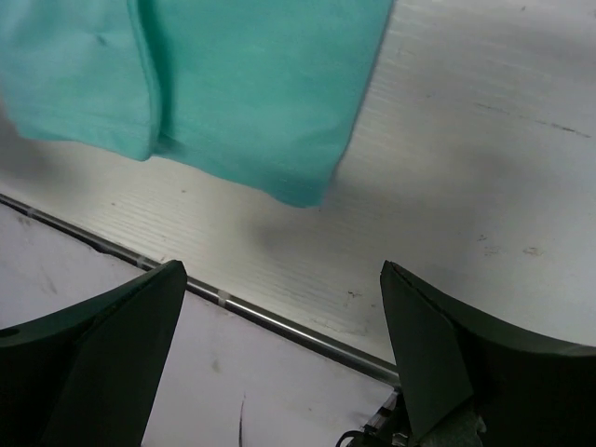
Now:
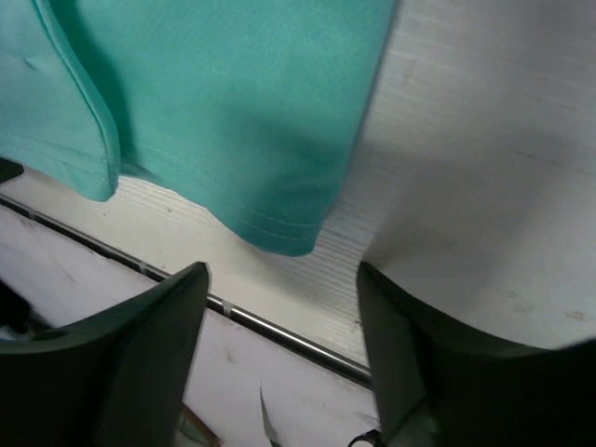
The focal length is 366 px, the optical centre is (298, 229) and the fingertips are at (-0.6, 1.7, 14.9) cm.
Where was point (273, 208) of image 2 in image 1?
[291, 157]
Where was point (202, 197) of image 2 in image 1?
[226, 160]
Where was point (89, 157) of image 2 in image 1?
[135, 121]
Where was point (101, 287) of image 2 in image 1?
[85, 292]
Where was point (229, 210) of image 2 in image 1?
[252, 166]
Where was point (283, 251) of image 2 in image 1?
[296, 202]
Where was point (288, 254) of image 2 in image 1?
[300, 205]
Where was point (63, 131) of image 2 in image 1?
[113, 103]
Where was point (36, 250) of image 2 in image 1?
[25, 256]
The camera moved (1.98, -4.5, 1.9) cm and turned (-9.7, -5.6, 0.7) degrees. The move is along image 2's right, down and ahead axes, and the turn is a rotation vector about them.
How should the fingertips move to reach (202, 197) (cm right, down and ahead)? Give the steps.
Same point in image 1: (226, 160)
Lens distortion: small
Corrected for the turn = (226, 160) rotated by (9.7, 5.6, -0.7) degrees = (259, 95)
Disparity in y = 95 - 197 = -102 px
Pixels from centre = 95 - 229 = -134 px
Depth = (focal length * move down - pixels from centre * move ahead) / disparity = (366 * (-4.5) - (-134) * 1.9) / (-102) = (-1647 - (-254.6)) / (-102) = -1392.4 / (-102) = 13.7 cm
Right of the camera = (x - centre x) * depth / focal length = (202 - 298) * 13.7 / 366 = -3.6 cm
Down from the camera = (y - centre y) * depth / focal length = (197 - 229) * 13.7 / 366 = -1.2 cm
Offset = (right, down, depth) - fingertips = (-3.6, -1.2, 13.7) - (-0.6, 1.7, 14.9) = (-3.0, -2.9, -1.2) cm
Is that point where the fingertips would close? no
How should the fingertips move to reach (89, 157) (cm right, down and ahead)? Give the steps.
Same point in image 1: (135, 121)
Lens distortion: small
Corrected for the turn = (135, 121) rotated by (9.7, 5.6, -0.7) degrees = (165, 57)
Disparity in y = 57 - 157 = -100 px
Pixels from centre = 57 - 229 = -172 px
Depth = (focal length * move down - pixels from centre * move ahead) / disparity = (366 * (-4.5) - (-172) * 1.9) / (-100) = (-1647 - (-326.8)) / (-100) = -1320.2 / (-100) = 13.2 cm
Right of the camera = (x - centre x) * depth / focal length = (89 - 298) * 13.2 / 366 = -7.5 cm
Down from the camera = (y - centre y) * depth / focal length = (157 - 229) * 13.2 / 366 = -2.6 cm
Offset = (right, down, depth) - fingertips = (-7.5, -2.6, 13.2) - (-0.6, 1.7, 14.9) = (-6.9, -4.3, -1.7) cm
Is that point where the fingertips would close? no
